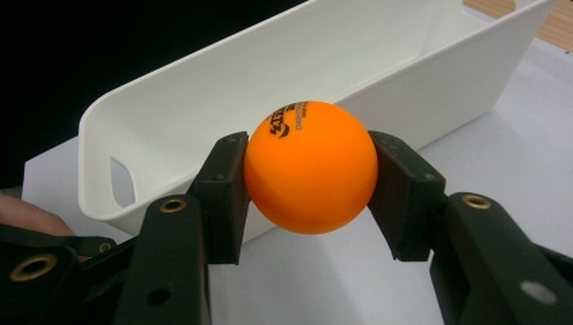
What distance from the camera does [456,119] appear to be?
0.21 metres

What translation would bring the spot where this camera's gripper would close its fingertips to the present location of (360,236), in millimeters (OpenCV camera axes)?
(41, 41, 84)

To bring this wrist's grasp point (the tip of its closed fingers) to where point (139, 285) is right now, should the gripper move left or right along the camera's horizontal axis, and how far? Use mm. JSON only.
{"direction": "left", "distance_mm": 35}

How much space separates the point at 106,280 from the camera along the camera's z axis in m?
0.07

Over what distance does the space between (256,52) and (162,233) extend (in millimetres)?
173

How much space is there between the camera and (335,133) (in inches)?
3.32

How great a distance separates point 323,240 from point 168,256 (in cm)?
15.4

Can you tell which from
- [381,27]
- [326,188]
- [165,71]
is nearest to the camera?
[326,188]

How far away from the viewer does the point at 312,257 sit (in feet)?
0.64

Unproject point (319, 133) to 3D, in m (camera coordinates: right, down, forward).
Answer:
(0.010, -0.008, 0.083)

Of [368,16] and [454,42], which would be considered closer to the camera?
[454,42]

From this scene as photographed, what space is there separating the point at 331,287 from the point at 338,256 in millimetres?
20

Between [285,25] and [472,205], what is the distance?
175mm

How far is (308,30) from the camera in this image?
0.700 feet

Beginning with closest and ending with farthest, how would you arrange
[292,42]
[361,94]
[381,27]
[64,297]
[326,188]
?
1. [64,297]
2. [326,188]
3. [361,94]
4. [292,42]
5. [381,27]

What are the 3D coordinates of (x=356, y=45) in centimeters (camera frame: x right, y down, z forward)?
(5.8, -9.7, 24.0)

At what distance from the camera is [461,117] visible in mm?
210

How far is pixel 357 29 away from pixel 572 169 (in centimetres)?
17.6

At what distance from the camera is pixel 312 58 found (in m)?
0.23

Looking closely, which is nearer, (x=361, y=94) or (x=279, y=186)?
(x=279, y=186)

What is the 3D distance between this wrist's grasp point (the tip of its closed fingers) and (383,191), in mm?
30

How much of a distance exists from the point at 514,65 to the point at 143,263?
9.27 inches

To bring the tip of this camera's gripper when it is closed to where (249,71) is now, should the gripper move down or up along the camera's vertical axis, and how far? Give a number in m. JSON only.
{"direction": "up", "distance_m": 0.076}

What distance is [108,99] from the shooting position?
0.615 ft

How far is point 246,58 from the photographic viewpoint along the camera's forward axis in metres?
0.21

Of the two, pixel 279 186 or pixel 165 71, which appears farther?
pixel 165 71

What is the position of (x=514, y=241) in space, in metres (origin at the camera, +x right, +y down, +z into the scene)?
(0.047, 0.016, 0.060)
